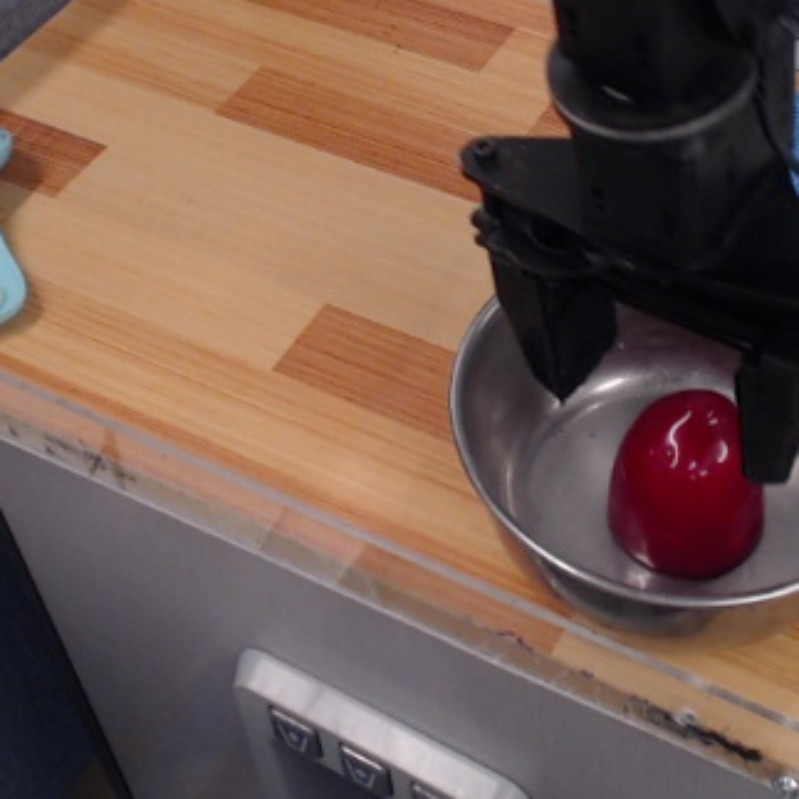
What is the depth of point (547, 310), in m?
0.346
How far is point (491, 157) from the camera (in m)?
0.339
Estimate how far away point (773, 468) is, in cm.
33.7
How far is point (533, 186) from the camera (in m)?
0.331
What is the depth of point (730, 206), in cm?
30.9
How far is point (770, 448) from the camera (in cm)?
33.1
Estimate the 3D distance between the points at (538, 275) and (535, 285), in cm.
0.2
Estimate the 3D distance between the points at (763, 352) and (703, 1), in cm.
8.4
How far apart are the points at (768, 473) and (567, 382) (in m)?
0.056
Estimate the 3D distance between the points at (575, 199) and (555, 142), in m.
0.019
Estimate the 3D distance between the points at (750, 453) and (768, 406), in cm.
2.3
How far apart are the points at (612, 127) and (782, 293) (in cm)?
5.4
